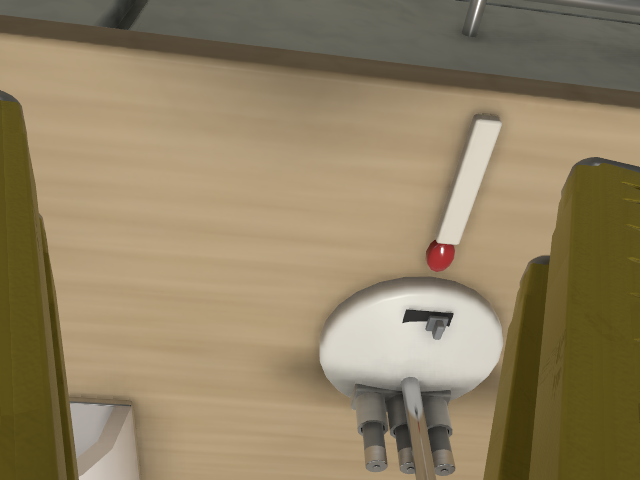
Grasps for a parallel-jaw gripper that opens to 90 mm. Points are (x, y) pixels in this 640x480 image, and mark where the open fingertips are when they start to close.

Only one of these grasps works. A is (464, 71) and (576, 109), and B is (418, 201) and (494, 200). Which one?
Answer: B

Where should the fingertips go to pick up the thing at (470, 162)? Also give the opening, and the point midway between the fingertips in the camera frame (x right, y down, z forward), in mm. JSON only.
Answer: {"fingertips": [[426, 193], [491, 201]], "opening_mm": 37, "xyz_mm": [78, -24, 329]}

